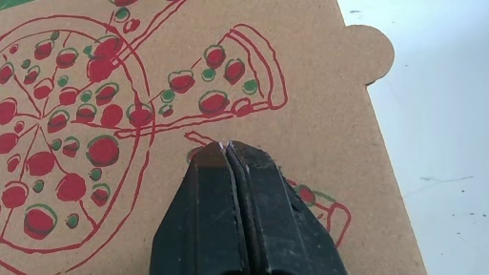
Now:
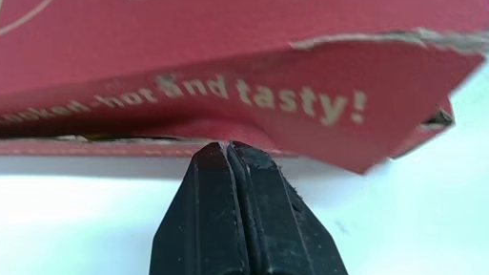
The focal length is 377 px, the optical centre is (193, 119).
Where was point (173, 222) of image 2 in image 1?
on the gripper
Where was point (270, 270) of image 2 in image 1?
on the gripper
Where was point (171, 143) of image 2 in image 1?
out of view
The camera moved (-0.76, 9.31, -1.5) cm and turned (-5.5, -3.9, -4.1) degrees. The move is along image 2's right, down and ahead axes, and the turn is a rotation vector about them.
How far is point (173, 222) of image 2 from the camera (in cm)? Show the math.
Match in image 1: it moves with the camera, so can't triangulate
Depth by eye ≈ 6.7 cm
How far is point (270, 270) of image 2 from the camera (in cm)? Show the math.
Match in image 1: it moves with the camera, so can't triangulate
Depth by eye ≈ 5.6 cm
